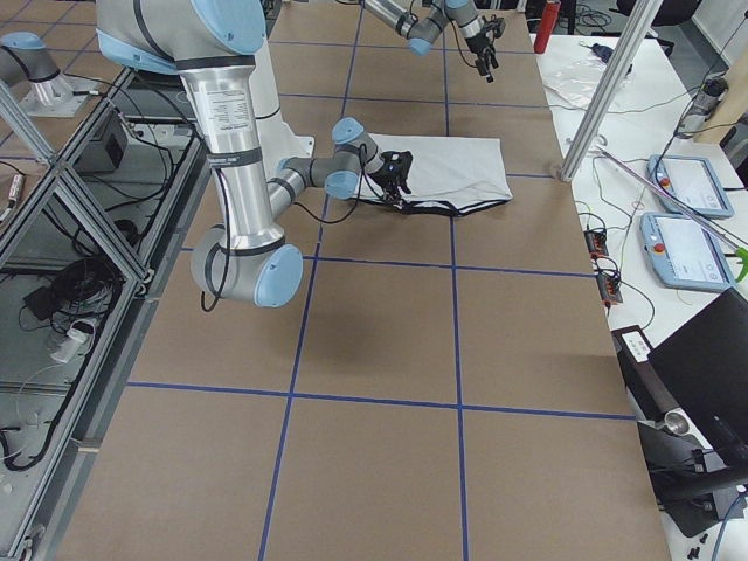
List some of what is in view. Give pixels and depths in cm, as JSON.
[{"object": "black power adapter", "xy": [42, 303], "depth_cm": 197.9}, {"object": "red cylinder bottle", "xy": [548, 18], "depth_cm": 199.0}, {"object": "aluminium frame post", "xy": [645, 19], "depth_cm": 101.2}, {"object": "aluminium frame rack", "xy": [96, 228], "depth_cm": 179.5}, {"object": "clear plastic sheet", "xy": [577, 77], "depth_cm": 197.2}, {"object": "grey drink bottle", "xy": [714, 89], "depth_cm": 158.2}]
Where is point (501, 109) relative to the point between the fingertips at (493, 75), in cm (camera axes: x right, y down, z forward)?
5.6, 9.0, 8.9
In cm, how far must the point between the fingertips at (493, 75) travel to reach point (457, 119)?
19.6
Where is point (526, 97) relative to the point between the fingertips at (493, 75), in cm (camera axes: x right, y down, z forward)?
16.9, 2.5, 13.9
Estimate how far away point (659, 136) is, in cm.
174.9
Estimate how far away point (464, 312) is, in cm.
115.2
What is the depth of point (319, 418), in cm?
99.1
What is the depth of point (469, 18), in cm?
142.6
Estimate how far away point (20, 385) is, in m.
1.779
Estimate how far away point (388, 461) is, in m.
0.940
